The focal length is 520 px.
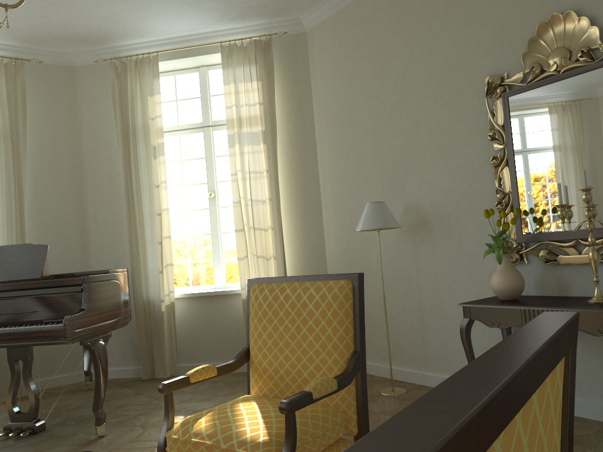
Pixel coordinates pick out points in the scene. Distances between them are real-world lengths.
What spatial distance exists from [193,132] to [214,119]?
0.28 metres

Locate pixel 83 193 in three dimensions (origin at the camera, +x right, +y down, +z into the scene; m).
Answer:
(-2.42, -0.36, 5.81)

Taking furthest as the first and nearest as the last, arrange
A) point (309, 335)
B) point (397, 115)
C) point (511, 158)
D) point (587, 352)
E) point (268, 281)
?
point (397, 115), point (511, 158), point (587, 352), point (268, 281), point (309, 335)

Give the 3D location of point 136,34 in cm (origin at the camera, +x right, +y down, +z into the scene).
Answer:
(-172, -200, 545)

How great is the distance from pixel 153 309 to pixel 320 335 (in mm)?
3606

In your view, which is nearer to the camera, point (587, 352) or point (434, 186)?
point (587, 352)

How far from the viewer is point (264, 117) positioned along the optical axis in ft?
17.5

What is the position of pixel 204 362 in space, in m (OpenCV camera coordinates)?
(-1.03, 1.45, 5.53)

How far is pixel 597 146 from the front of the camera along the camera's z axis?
3.14 m

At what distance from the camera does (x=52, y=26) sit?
16.8ft

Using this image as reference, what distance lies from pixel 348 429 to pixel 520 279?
1.75m

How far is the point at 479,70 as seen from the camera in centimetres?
383

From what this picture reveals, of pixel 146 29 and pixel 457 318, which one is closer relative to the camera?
pixel 457 318

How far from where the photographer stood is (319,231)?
5384 mm

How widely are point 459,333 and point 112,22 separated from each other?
170 inches

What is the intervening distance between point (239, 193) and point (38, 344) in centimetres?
251

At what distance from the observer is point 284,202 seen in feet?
17.9

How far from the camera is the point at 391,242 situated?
15.2ft

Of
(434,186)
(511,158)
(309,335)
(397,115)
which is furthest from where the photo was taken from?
(397,115)

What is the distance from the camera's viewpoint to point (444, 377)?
418 cm

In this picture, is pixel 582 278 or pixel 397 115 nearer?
pixel 582 278

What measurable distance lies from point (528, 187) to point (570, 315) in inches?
121

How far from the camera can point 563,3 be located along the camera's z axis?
3319 millimetres
